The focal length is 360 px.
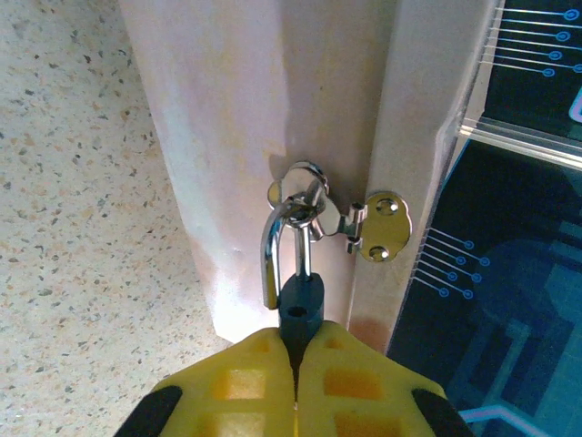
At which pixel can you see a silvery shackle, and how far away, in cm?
(271,255), 9.1 cm

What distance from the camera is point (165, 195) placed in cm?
16.9

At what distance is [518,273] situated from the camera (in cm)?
66.2

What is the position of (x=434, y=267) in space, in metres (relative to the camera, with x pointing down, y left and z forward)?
(0.100, -0.291, 0.718)

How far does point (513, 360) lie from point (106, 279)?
69.0 centimetres

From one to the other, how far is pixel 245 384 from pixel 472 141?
2.825 ft

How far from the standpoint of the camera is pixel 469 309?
66.6cm

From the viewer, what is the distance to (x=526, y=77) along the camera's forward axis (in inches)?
24.62

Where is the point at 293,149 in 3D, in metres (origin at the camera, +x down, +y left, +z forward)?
(-0.019, -0.001, 0.099)

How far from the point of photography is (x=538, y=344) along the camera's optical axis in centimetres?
61.0

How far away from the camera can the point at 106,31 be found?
120 mm

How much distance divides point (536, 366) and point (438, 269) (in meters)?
0.224

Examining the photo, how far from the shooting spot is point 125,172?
0.484 feet

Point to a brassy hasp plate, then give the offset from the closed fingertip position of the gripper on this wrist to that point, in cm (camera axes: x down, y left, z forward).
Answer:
[382, 223], offset (-3.3, -2.1, -0.6)

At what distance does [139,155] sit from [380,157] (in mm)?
110

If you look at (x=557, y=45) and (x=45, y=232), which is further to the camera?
(x=557, y=45)

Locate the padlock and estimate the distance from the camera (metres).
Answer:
(300, 305), 0.086 metres

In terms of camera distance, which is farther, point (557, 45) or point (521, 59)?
point (521, 59)

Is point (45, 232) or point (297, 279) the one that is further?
point (45, 232)

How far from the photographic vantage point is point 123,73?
0.130 m
